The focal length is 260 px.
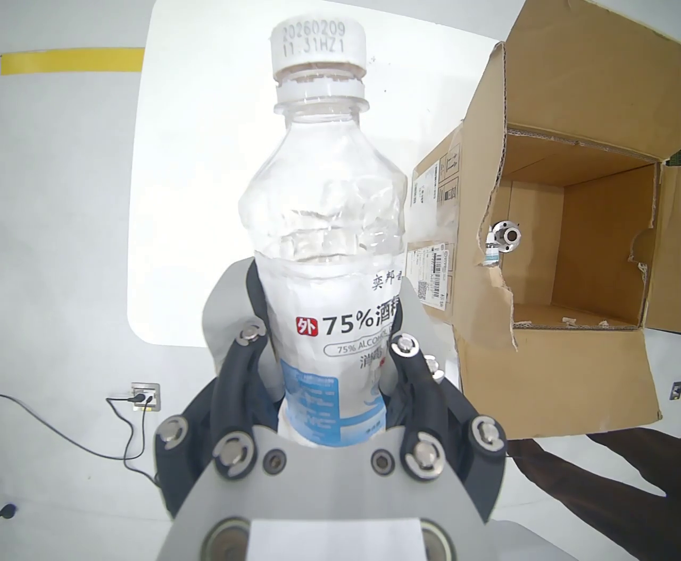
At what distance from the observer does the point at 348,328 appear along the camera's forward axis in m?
0.092

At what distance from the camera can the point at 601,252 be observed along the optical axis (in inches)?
13.14

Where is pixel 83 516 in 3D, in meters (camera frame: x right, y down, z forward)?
(-1.092, 1.031, 0.969)

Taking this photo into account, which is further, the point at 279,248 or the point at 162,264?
the point at 162,264

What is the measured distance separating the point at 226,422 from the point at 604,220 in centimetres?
51.0

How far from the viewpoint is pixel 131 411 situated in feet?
3.260

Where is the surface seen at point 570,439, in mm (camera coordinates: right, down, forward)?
(1276, 835, 1241)

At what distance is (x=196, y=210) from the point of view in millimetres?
401

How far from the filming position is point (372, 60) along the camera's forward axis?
40.7 cm

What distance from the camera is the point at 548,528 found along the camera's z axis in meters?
1.242

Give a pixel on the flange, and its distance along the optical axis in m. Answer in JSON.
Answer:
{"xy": [505, 234], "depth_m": 0.368}

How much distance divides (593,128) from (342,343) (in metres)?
0.376

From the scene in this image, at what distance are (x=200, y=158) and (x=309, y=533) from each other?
47.3 cm

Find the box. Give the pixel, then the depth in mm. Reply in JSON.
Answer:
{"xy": [532, 382], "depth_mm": 255}

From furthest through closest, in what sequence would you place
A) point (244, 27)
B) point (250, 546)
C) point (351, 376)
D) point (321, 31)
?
1. point (244, 27)
2. point (351, 376)
3. point (321, 31)
4. point (250, 546)

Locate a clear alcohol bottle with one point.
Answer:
(324, 212)

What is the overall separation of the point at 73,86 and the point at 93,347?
1082 mm

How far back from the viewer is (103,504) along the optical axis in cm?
98.2

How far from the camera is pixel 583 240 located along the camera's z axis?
362 mm

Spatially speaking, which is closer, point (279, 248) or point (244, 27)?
point (279, 248)
